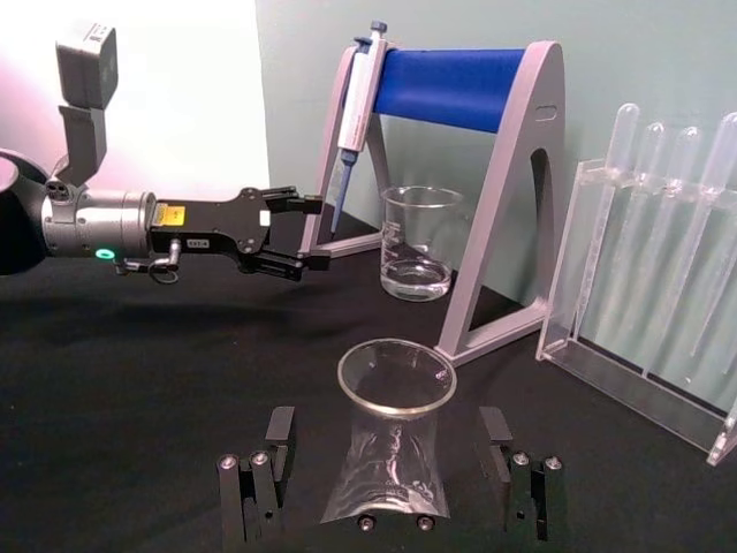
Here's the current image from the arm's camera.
(1) i need the depth for the flask at (392, 442)
Solution: around 168 mm
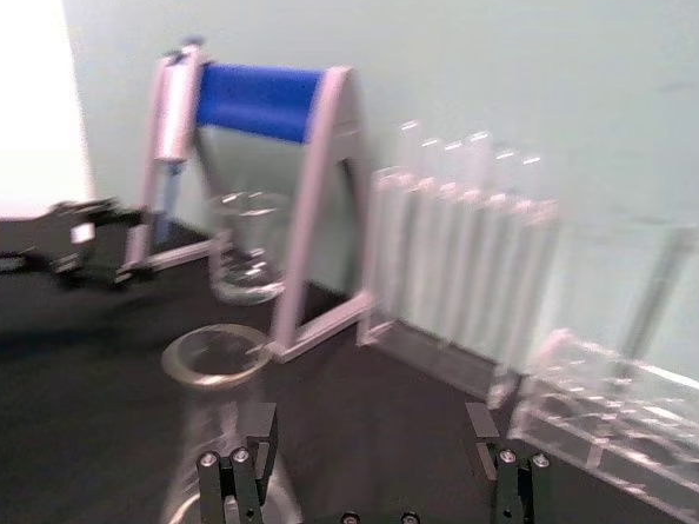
(2) i need the depth for the surface at (173, 289)
Solution: around 580 mm
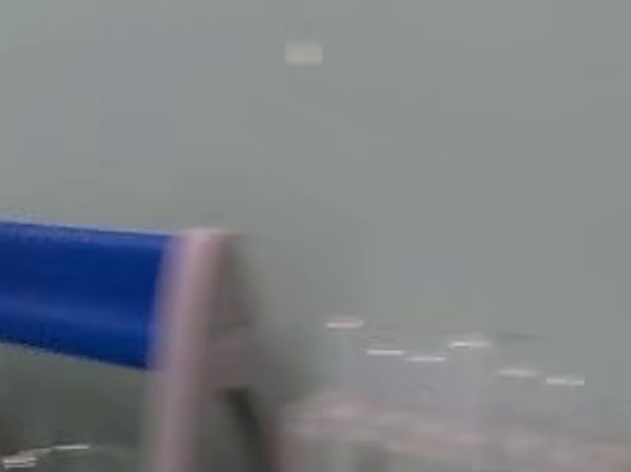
(3) i need the depth for the surface at (456, 78)
Solution: around 454 mm
